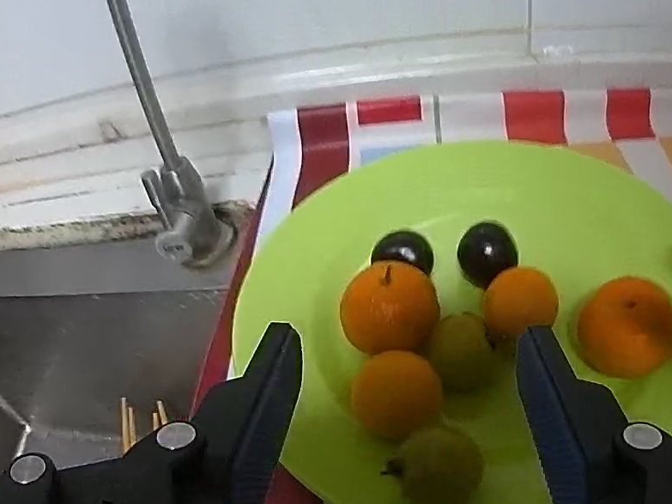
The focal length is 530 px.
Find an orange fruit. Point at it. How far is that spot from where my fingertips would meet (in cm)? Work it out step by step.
Where the fingertips would meet: pixel (408, 339), depth ≈ 13.1 cm
Orange fruit: pixel (388, 310), depth ≈ 19.6 cm
Forward = object depth − fingertip depth = 19.6 − 13.1 = 6.5 cm
Right of the fingertips ≈ -0.8 cm
Down from the fingertips ≈ 0.6 cm
Distance = √(forward² + right² + down²) = √(6.5² + (-0.8)² + 0.6²) = 6.6 cm
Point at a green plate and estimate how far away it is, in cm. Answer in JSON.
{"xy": [584, 221], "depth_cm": 25.8}
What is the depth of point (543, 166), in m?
0.284
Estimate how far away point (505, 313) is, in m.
0.198
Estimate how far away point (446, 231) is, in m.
0.268
